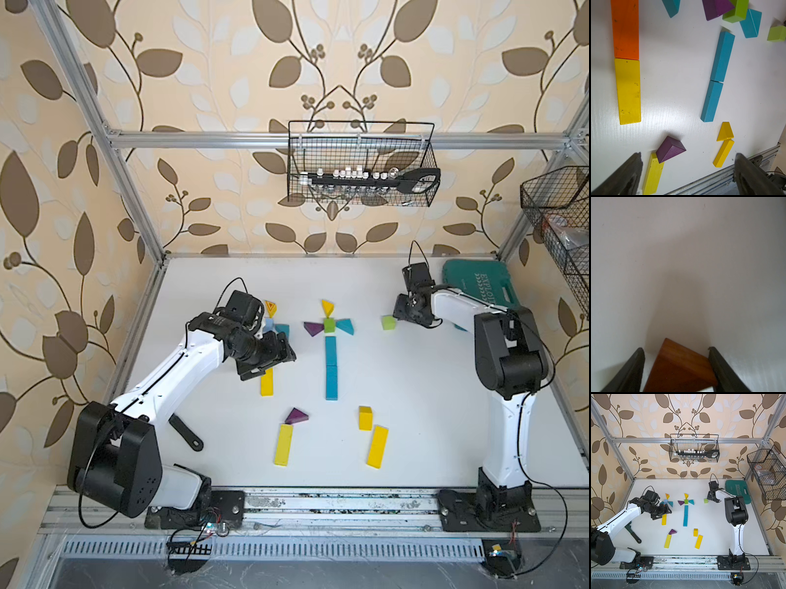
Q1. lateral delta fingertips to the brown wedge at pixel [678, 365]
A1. Right: 0.002m.

